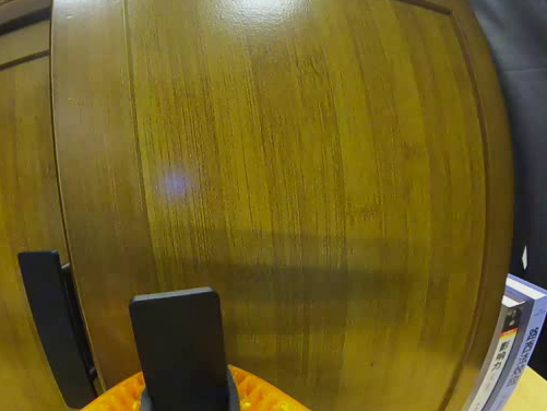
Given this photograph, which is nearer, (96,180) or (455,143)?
(96,180)

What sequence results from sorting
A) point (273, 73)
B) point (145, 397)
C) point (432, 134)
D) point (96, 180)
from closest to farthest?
point (145, 397)
point (96, 180)
point (273, 73)
point (432, 134)

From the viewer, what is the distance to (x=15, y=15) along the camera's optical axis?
0.567ft

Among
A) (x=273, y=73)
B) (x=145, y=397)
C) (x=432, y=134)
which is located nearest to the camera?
(x=145, y=397)

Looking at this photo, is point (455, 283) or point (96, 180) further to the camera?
point (455, 283)

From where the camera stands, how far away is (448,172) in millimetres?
176

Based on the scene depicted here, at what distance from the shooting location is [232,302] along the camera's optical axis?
155mm

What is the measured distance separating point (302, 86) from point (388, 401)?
0.724ft

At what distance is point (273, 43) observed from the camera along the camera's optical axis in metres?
0.14

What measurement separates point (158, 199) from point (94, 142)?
3.8cm

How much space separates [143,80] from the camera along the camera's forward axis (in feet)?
0.43

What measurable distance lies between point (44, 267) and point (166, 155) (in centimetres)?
11.5

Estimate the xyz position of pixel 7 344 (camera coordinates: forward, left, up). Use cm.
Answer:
(20.9, 21.7, -13.8)

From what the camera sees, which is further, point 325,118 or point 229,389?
point 325,118

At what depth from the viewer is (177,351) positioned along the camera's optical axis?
10.3 centimetres

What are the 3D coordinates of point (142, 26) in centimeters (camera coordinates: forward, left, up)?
(12.7, 5.2, 9.0)

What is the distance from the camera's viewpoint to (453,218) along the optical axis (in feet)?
0.59

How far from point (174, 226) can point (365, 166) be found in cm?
9.3

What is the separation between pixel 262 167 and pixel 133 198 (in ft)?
0.18

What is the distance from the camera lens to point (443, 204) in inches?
7.01

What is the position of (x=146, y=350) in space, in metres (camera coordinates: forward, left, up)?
(0.100, 0.039, -0.055)

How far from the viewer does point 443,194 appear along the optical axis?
177 millimetres

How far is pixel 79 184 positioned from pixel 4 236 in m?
0.15
